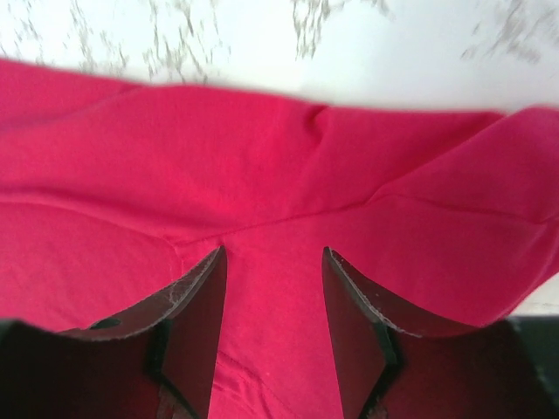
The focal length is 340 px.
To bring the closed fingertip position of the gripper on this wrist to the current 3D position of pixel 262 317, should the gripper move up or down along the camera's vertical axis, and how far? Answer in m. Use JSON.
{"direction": "down", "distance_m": 0.048}

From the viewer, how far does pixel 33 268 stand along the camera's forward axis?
0.981ft

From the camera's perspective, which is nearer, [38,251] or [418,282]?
[418,282]

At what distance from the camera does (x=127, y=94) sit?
237mm

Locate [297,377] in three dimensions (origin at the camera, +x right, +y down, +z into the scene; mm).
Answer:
(12, 107, 217)

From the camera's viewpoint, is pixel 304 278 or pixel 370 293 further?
pixel 304 278

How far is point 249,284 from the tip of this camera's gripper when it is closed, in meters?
0.08

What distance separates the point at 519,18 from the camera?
161 millimetres

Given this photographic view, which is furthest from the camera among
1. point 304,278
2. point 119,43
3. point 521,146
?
point 119,43

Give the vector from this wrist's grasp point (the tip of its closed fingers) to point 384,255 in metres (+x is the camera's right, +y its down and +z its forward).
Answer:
(0.058, 0.003, 0.030)

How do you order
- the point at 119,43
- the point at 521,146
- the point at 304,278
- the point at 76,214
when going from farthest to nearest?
the point at 76,214, the point at 119,43, the point at 304,278, the point at 521,146

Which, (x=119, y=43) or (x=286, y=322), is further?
(x=119, y=43)

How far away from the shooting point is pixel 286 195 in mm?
204

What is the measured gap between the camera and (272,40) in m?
0.21

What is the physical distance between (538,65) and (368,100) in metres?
0.08

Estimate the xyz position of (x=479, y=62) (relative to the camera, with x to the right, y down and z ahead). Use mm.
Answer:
(100, -74, 168)

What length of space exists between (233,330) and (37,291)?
0.643 feet

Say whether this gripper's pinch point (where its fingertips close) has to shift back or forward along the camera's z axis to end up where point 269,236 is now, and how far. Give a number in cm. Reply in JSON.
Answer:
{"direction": "forward", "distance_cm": 6.0}

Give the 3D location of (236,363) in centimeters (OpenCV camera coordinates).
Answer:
(-2.8, 10.5, 23.2)

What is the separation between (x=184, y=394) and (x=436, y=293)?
0.431ft

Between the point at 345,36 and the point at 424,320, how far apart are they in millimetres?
169

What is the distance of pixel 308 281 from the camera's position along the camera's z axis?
0.20m

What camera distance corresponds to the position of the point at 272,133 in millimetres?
204

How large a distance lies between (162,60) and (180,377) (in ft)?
0.72

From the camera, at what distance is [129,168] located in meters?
0.25

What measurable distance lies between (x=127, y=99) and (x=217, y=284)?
0.577 feet

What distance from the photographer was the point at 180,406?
7.9 cm
